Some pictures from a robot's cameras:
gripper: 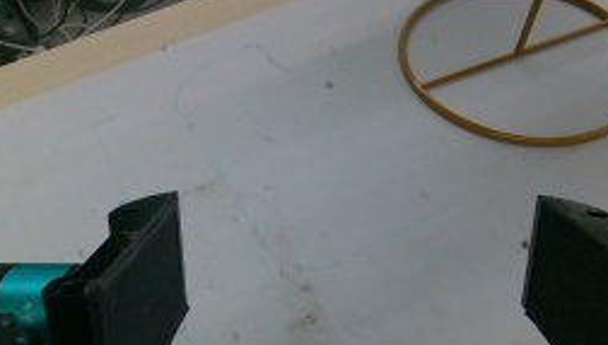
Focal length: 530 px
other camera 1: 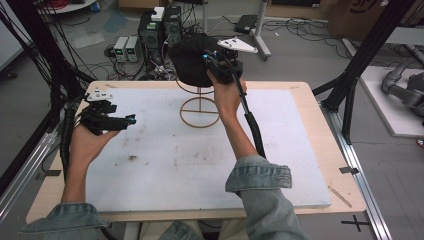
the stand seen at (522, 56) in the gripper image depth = 35.3 centimeters
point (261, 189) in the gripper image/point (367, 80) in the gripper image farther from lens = point (367, 80) in the gripper image
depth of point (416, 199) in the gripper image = 28.7 centimeters
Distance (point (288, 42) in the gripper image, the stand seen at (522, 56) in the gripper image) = 15.8 centimeters
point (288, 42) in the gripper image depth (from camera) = 37.3 centimeters
